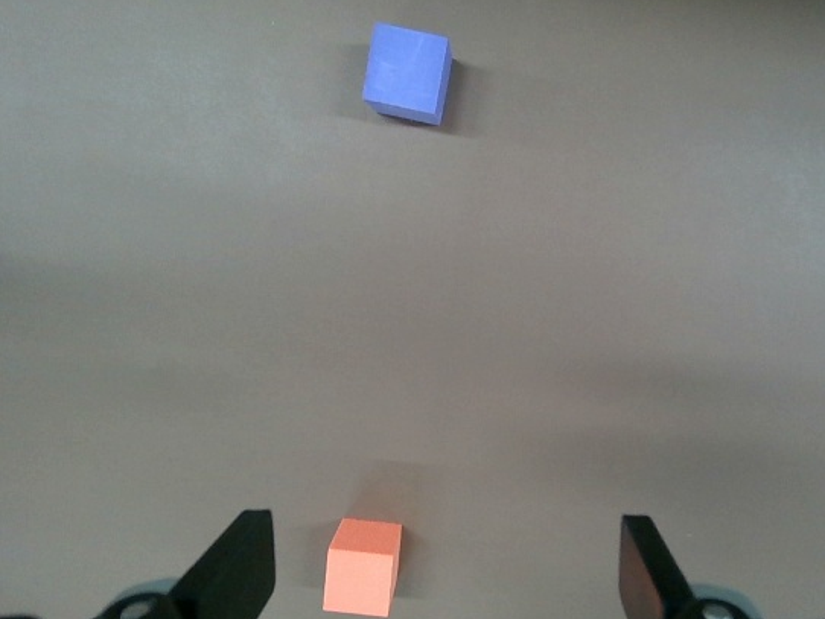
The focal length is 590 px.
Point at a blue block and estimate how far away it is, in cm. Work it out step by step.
Location: (407, 73)
Endpoints: (367, 66), (448, 80)
Size in the image = √((448 − 367)² + (80 − 66)²) = 82 px
True size ≈ 6.5 cm
Distance = focal length × true size ÷ size in the image = 590 × 6.5 ÷ 82 = 46.8 cm
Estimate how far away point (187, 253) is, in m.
0.54
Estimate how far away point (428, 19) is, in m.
0.52
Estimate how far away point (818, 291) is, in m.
0.56
